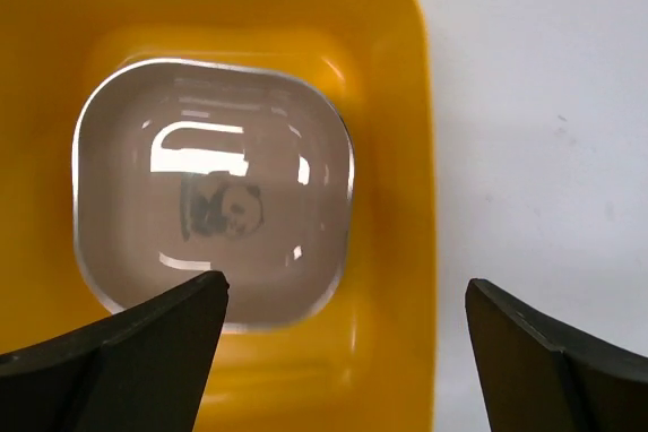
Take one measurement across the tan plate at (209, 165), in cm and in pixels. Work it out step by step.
Physical size ≈ 14.8 cm
Opposite edges: (74, 177), (350, 212)
Size in pixels = sqrt((350 - 74)^2 + (212 - 177)^2) = 278 px
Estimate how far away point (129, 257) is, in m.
0.266
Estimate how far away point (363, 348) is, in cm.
34.4
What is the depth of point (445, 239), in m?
0.354
